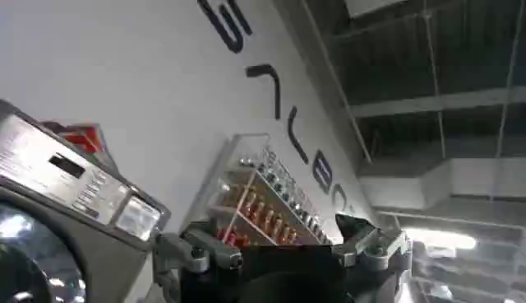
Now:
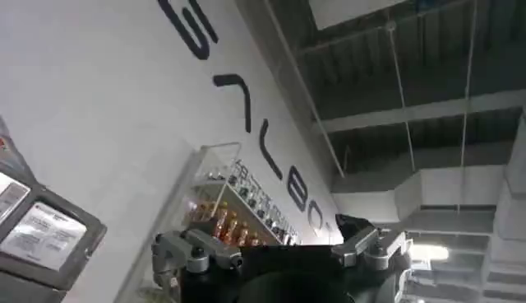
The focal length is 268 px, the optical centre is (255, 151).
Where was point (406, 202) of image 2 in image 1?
[434, 189]
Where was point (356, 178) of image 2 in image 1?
[383, 163]
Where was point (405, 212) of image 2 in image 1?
[433, 199]
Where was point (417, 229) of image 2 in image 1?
[444, 217]
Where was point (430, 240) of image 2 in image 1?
[456, 228]
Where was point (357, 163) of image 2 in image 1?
[386, 148]
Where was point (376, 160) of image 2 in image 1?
[406, 143]
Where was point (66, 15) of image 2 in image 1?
out of view
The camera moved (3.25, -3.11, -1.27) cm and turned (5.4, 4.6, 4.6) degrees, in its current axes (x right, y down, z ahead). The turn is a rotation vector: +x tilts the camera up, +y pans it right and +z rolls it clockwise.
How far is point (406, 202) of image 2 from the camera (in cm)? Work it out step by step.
Match in image 1: (434, 189)
Lens distortion: small
Without the rotation = (434, 189) rotated by (-5.4, -4.6, -4.6) degrees = (410, 199)
Shift in x = 410 - 406 = 4 px, too small to triangulate
Depth: about 257.7 cm
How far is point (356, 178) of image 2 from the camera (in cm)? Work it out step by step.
Match in image 1: (383, 163)
Lens distortion: small
Without the rotation = (383, 163) rotated by (-5.4, -4.6, -4.6) degrees = (360, 178)
Shift in x = 360 - 356 = 4 px, too small to triangulate
Depth: about 272.5 cm
